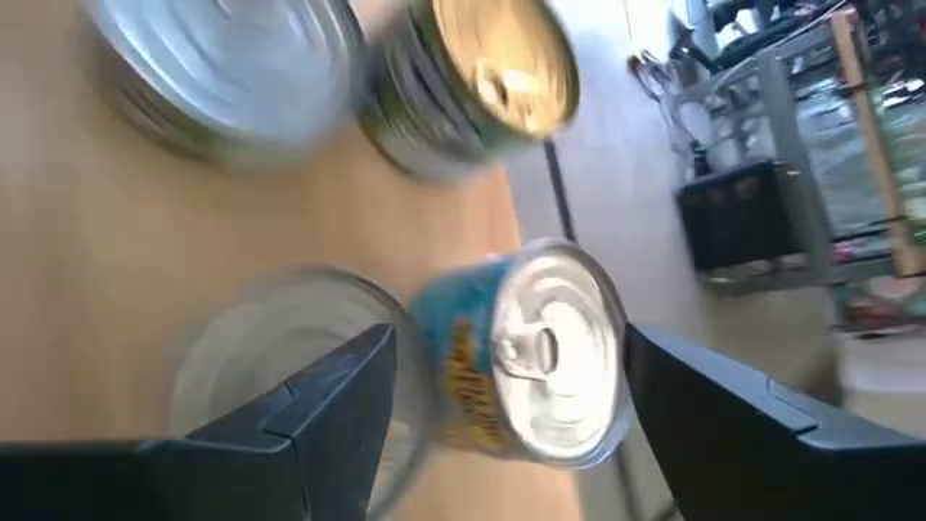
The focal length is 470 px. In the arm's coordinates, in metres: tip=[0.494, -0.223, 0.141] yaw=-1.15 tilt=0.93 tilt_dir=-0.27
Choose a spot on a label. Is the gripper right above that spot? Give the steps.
Label: pixel (470, 384)
Going straight down, the gripper lands at: (331, 368)
Gap right in the picture ≈ 0.030 m
Gap up in the picture ≈ -0.007 m
Picture right, in the arm's axes = (cos(yaw), sin(yaw)) = (cos(-1.15), sin(-1.15)) = (0.408, -0.913)
Picture up, in the arm's axes = (-sin(yaw), cos(yaw)) = (0.913, 0.408)
Move = gap right · picture right + gap up · picture up = 0.030 · (0.408, -0.913) + (-0.007) · (0.913, 0.408) = (0.006, -0.030) m
Target = tip + move = (0.494, -0.223) + (0.006, -0.030) = (0.500, -0.253) m
Distance to move = √(0.006² + (-0.030)²) = 0.031 m
Lined up (within 0.02 m)? 0.031 ≥ 0.02, so no
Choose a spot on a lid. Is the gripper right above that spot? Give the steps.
Lid: pixel (560, 320)
Going straight down, the gripper lands at: (331, 368)
Gap right in the picture ≈ 0.060 m
Gap up in the picture ≈ 0.017 m
Picture right, in the arm's axes = (cos(yaw), sin(yaw)) = (cos(-1.15), sin(-1.15)) = (0.408, -0.913)
Picture up, in the arm's axes = (-sin(yaw), cos(yaw)) = (0.913, 0.408)
Move = gap right · picture right + gap up · picture up = 0.060 · (0.408, -0.913) + 0.017 · (0.913, 0.408) = (0.040, -0.048) m
Target = tip + move = (0.494, -0.223) + (0.040, -0.048) = (0.534, -0.271) m
Distance to move = √(0.040² + (-0.048)²) = 0.062 m
Lined up (within 0.02 m)? 0.062 ≥ 0.02, so no
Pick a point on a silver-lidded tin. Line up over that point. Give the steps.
Silver-lidded tin: pixel (233, 73)
Going straight down, the gripper lands at: (331, 368)
Gap right in the picture ≈ -0.055 m
Gap up in the picture ≈ 0.096 m
Picture right, in the arm's axes = (cos(yaw), sin(yaw)) = (cos(-1.15), sin(-1.15)) = (0.408, -0.913)
Picture up, in the arm's axes = (-sin(yaw), cos(yaw)) = (0.913, 0.408)
Move = gap right · picture right + gap up · picture up = -0.055 · (0.408, -0.913) + 0.096 · (0.913, 0.408) = (0.065, 0.089) m
Target = tip + move = (0.494, -0.223) + (0.065, 0.089) = (0.559, -0.134) m
Distance to move = √(0.065² + 0.089²) = 0.110 m
Lined up before moving (within 0.02 m)? 0.110 ≥ 0.02, so no
